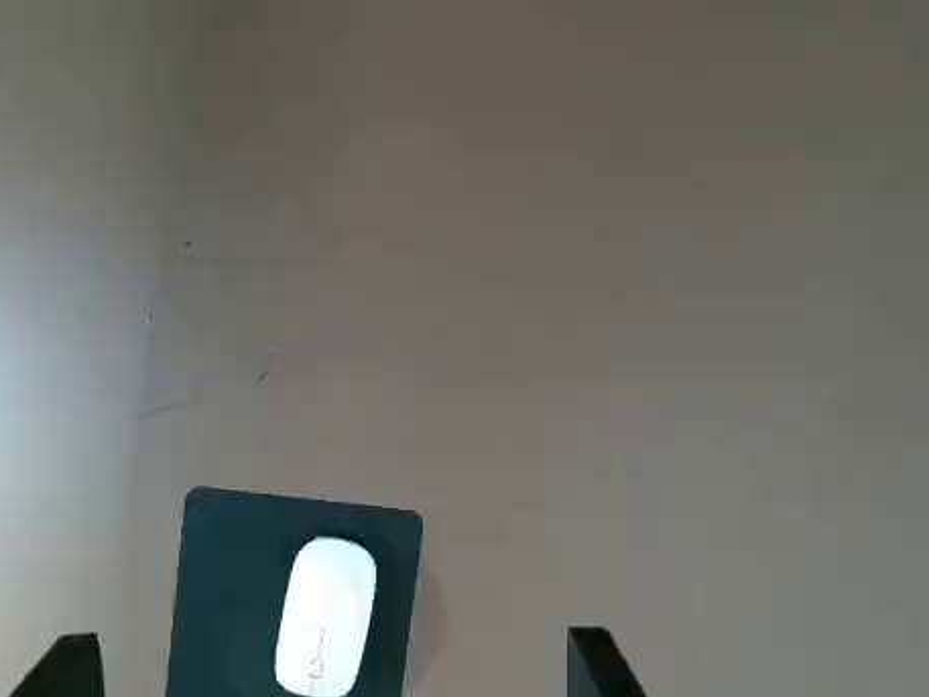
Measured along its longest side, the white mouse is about eleven centimetres.
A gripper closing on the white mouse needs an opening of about six centimetres.
